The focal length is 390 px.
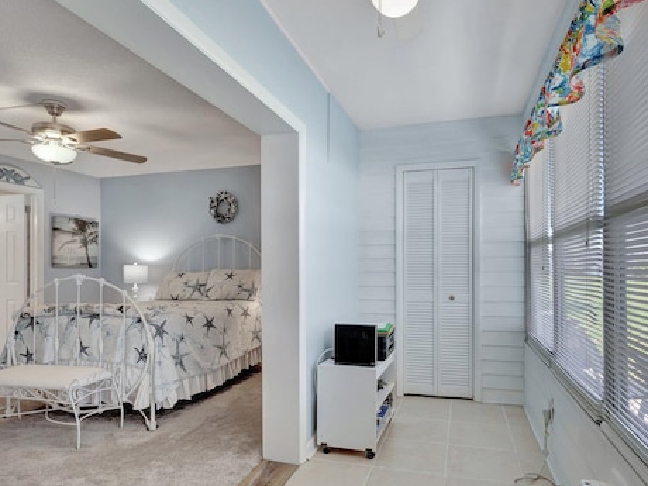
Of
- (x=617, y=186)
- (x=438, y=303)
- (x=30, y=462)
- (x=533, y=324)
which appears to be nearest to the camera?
(x=617, y=186)

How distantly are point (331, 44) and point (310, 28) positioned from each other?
0.19m

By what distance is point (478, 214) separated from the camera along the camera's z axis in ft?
11.1

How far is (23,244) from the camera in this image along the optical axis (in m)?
4.94

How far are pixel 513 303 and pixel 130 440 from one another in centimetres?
312

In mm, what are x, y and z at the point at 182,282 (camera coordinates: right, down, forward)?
(-1724, 499, 4962)

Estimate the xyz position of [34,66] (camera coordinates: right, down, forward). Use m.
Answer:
(-1.84, -1.12, 2.72)

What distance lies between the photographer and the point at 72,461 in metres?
2.44

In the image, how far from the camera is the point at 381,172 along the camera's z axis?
12.3ft

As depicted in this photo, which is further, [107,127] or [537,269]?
[107,127]

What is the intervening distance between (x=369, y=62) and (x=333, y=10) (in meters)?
0.55

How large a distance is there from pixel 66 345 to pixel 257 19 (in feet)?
9.30

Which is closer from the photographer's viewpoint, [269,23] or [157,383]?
[269,23]

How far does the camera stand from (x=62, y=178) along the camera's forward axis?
17.8ft

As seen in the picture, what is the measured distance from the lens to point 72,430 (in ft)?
9.55

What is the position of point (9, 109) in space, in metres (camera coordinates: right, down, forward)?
(-2.56, -1.08, 3.47)

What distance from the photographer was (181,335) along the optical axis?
334 centimetres

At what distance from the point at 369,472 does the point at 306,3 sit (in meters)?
2.57

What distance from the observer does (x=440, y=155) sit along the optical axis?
3567mm

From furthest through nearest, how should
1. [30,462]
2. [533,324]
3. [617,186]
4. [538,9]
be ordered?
[533,324] > [30,462] > [538,9] > [617,186]

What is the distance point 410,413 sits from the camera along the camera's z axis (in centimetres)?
309

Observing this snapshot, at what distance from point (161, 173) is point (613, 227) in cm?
553

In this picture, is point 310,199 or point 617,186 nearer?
point 617,186
